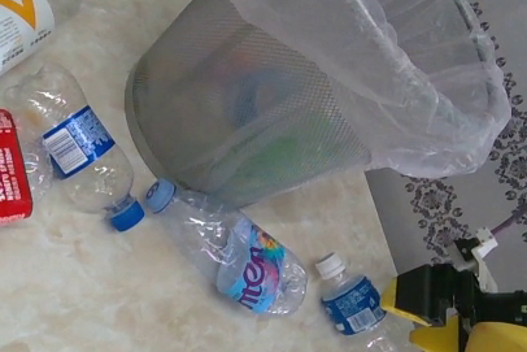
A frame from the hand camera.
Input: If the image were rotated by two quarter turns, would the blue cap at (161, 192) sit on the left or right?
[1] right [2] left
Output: [1] right
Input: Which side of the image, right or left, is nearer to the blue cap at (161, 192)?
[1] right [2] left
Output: [2] left
